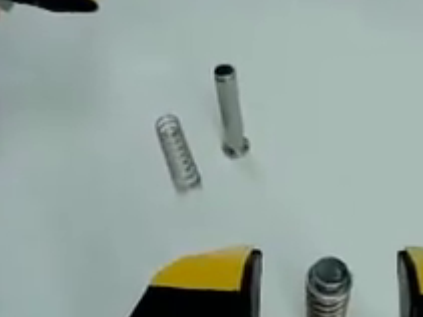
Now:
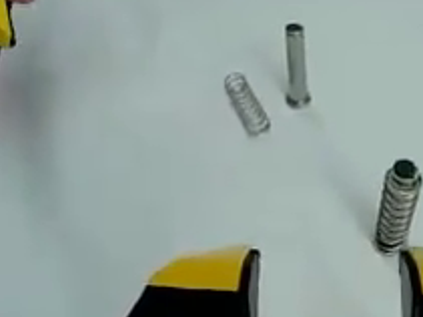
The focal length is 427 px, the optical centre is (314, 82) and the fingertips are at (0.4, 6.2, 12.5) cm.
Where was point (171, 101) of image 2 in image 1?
[102, 145]
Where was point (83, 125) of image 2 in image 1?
[10, 170]
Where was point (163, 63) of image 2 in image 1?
[99, 98]
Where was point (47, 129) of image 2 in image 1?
out of view
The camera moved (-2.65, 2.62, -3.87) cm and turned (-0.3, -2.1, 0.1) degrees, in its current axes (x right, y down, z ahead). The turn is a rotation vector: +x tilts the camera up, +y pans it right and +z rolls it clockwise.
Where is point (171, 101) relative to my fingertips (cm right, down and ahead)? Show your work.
Match in image 1: (102, 145)
Lens distortion: too large to triangulate
Estimated depth ≈ 30.2 cm
Right of the camera ≈ -10.6 cm
Down from the camera ≈ 1.4 cm
From the fingertips = (right, down, depth) − fingertips = (-10.6, 1.4, 30.2) − (0.4, 6.2, 12.5) = (-11.0, -4.8, 17.7) cm
Is that point where the fingertips would close? no
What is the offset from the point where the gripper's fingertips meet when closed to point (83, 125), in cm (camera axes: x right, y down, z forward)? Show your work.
Match in image 1: (10, 170)
Lens distortion: too large to triangulate
Estimated depth ≈ 27.8 cm
Right of the camera ≈ -16.9 cm
Down from the camera ≈ 3.2 cm
From the fingertips = (right, down, depth) − fingertips = (-16.9, 3.2, 27.8) − (0.4, 6.2, 12.5) = (-17.3, -3.0, 15.3) cm
Is that point where the fingertips would close? no
